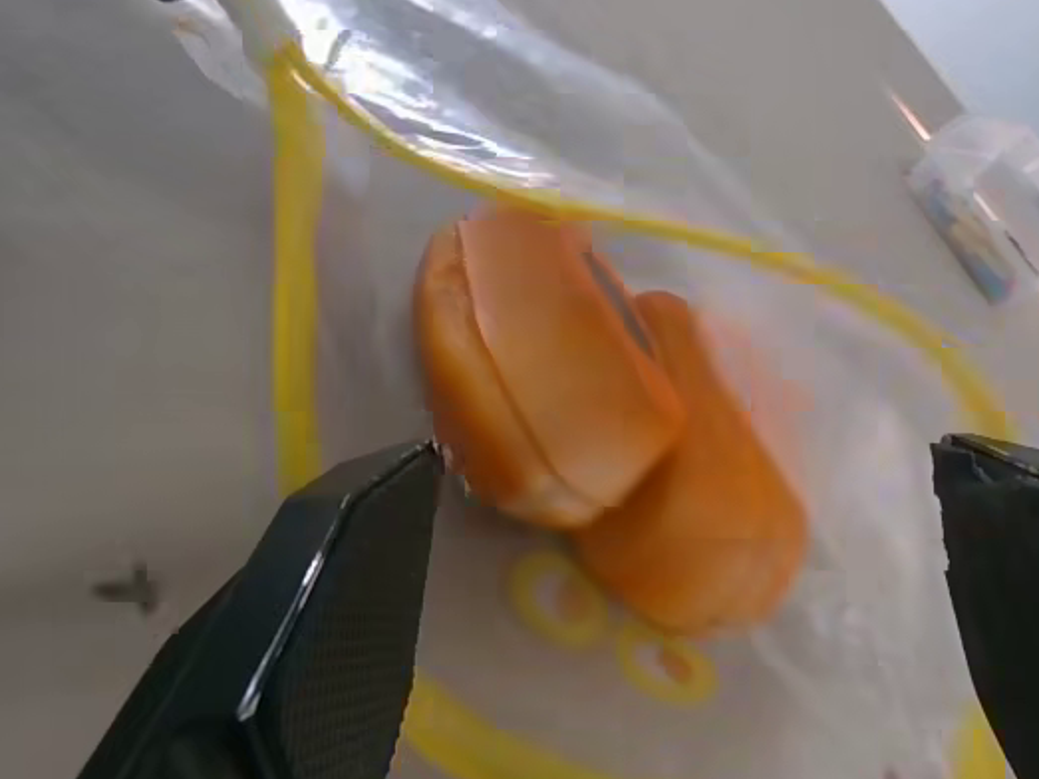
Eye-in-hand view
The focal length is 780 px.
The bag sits 148 mm from the camera.
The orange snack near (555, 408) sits 143 mm from the camera.
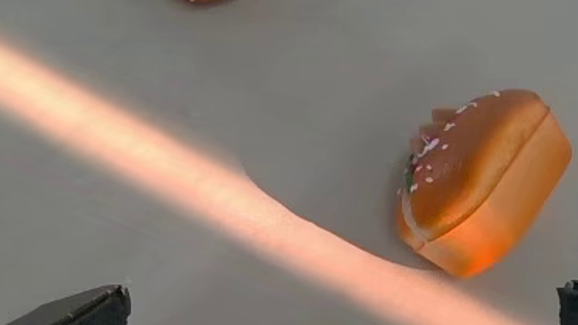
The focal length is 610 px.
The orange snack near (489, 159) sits 206 mm from the camera.
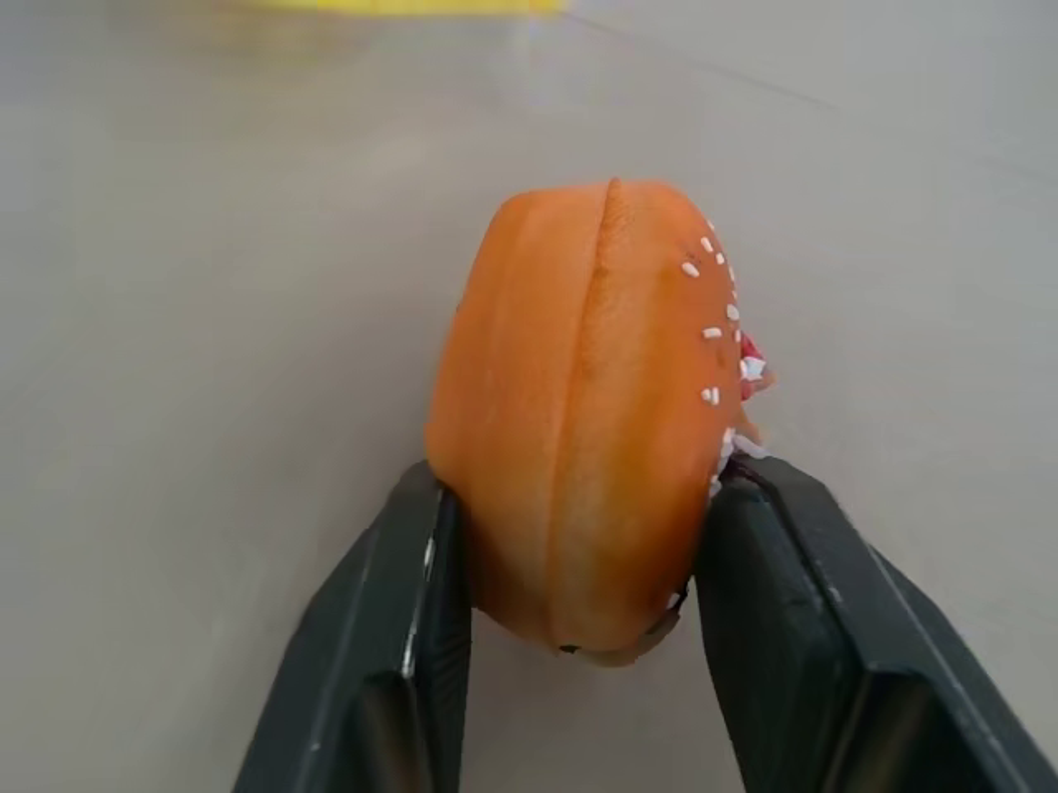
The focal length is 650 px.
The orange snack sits 69 mm from the camera.
